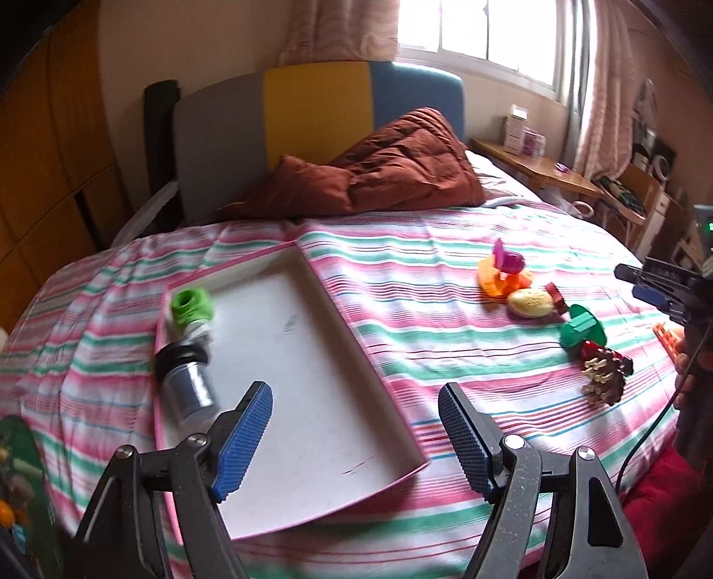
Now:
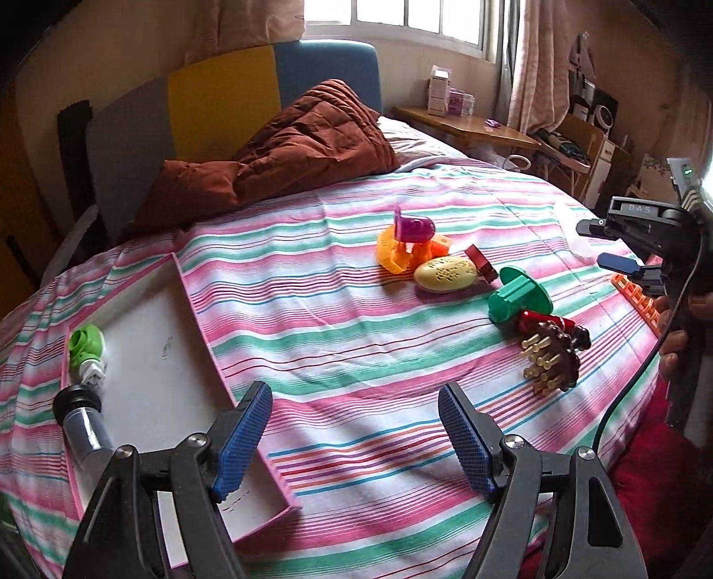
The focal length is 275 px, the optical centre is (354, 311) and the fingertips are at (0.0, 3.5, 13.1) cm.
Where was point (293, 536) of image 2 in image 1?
[408, 498]
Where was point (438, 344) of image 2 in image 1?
[524, 356]
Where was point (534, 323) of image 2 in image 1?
[593, 350]
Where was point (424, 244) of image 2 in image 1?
[515, 275]
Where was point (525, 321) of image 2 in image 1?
[586, 349]
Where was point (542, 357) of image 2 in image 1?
[599, 374]
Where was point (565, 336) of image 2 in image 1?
[617, 360]
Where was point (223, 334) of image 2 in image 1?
[355, 320]
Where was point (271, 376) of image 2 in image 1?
[400, 361]
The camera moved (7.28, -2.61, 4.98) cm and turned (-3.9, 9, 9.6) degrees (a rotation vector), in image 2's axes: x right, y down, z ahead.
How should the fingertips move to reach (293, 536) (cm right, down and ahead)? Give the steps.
In image 1: (408, 498)
Lens distortion: too large to triangulate
Depth ≈ 12.9 cm
Right of the camera ≈ -3.9 cm
Down from the camera ≈ 14.5 cm
Offset = (right, down, depth) − fingertips = (-3.9, 14.5, 12.9) − (0.0, 3.5, 13.1) = (-3.9, 11.0, -0.2) cm
Is that point where the fingertips would close? no
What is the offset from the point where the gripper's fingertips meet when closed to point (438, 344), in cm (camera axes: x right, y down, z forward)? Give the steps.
In image 1: (524, 356)
Lens distortion: too large to triangulate
Depth ≈ 23.3 cm
Right of the camera ≈ 7.5 cm
Down from the camera ≈ 2.9 cm
Offset = (right, down, depth) − fingertips = (7.5, 2.9, 23.3) − (0.0, 3.5, 13.1) = (7.5, -0.6, 10.2) cm
Is that point where the fingertips would close? no
